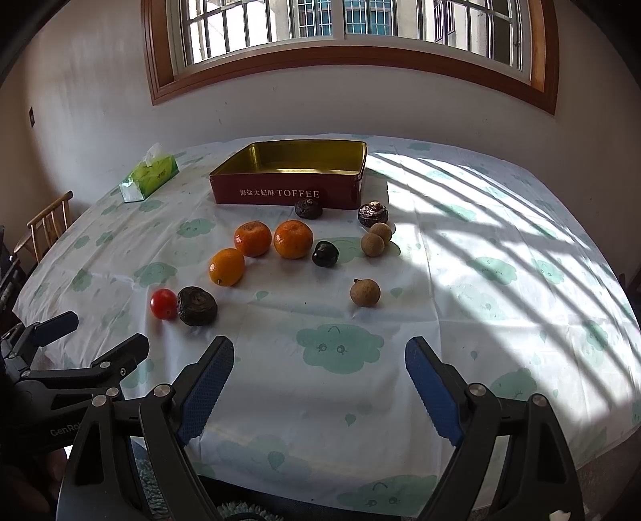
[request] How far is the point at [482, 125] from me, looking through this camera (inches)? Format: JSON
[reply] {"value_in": 22.0}
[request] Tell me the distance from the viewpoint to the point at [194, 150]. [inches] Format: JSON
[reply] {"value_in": 25.8}
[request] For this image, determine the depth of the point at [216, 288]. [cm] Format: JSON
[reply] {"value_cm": 23.8}
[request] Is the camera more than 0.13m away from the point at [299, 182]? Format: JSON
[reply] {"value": true}
